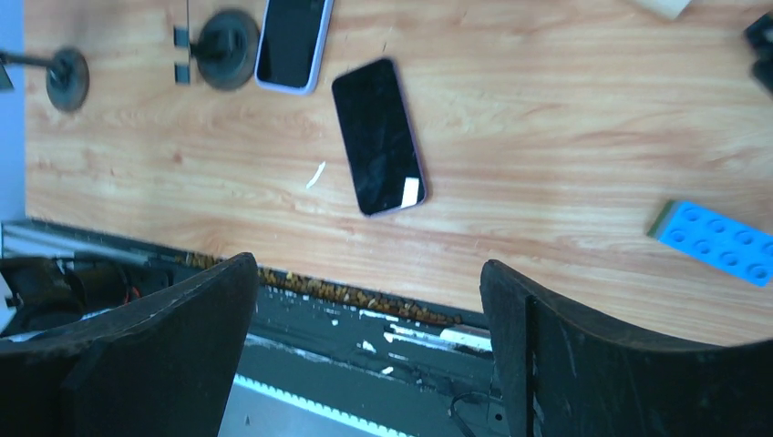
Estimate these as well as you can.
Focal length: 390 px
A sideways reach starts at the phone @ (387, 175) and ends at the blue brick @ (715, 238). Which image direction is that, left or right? right
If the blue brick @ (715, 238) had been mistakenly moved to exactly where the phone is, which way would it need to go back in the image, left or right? right
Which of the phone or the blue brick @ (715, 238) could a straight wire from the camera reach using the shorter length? the blue brick
